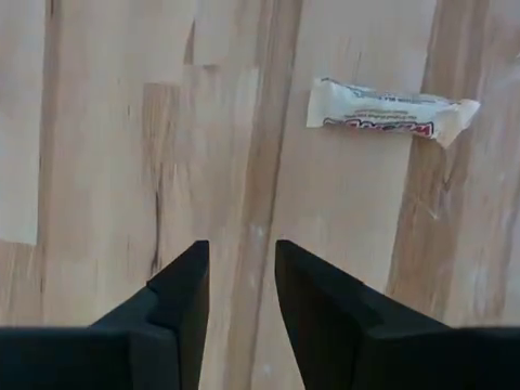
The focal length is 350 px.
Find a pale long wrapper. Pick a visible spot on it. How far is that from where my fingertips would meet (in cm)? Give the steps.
Where the fingertips would meet: at (246, 258), depth ≈ 11.0 cm
Pale long wrapper: at (431, 117), depth ≈ 19.2 cm
Ahead = object depth − fingertip depth = 19.2 − 11.0 = 8.2 cm
Right of the fingertips ≈ 11.0 cm
Down from the fingertips ≈ -6.3 cm
Total distance = √(ahead² + right² + down²) = √(8.2² + 11.0² + (-6.3)²) = 15.1 cm
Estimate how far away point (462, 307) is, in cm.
20.9
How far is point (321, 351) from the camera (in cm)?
7.3
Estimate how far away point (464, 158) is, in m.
0.203
